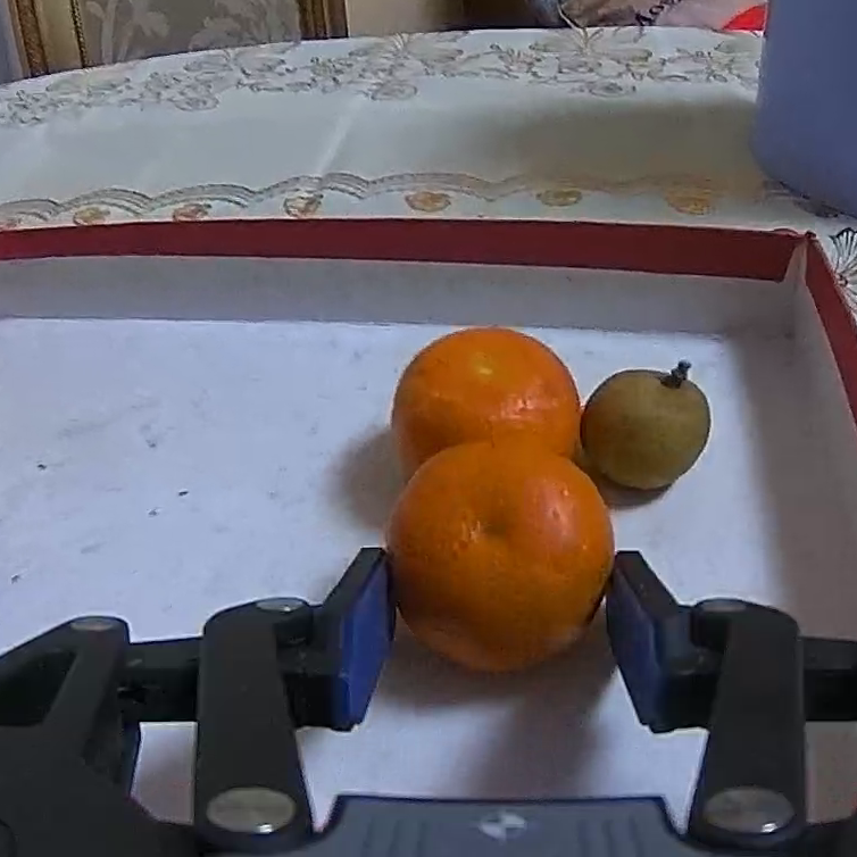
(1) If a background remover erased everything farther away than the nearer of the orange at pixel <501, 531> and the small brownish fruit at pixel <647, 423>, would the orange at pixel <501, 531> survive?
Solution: yes
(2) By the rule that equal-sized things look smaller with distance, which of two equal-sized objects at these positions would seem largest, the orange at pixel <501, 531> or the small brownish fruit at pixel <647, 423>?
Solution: the orange
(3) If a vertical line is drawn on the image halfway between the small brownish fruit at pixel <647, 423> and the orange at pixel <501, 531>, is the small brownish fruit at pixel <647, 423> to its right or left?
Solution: right
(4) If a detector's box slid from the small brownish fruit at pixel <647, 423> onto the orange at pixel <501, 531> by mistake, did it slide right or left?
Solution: left
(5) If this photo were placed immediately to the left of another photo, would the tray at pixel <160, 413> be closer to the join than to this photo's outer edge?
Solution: no
